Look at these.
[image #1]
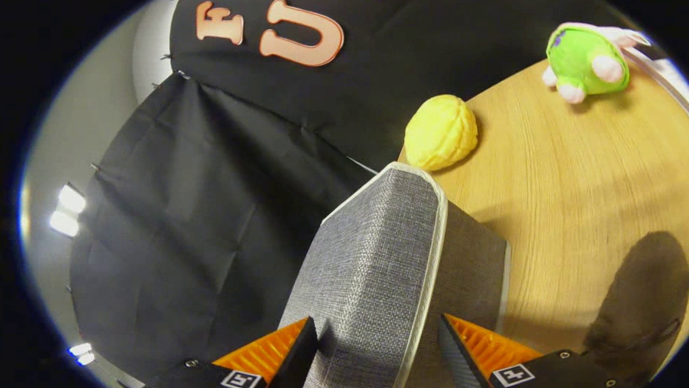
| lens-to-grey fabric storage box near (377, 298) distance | 0.141 m. |
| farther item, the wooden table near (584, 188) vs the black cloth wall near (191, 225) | The black cloth wall. |
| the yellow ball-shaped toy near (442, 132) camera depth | 0.386 m. |
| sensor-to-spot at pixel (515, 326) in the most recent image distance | 0.161 m. |
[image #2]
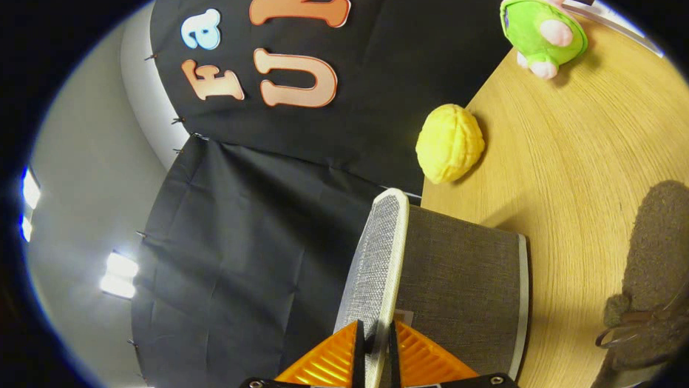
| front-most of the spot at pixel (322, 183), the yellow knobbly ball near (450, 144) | The yellow knobbly ball near (450, 144). |
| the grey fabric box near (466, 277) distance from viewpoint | 0.172 m. |
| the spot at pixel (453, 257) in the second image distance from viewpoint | 0.181 m. |
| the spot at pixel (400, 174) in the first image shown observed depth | 0.189 m. |
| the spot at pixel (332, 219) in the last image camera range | 0.988 m. |
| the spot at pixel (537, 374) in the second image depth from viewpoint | 0.096 m. |
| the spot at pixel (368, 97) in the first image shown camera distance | 0.767 m. |
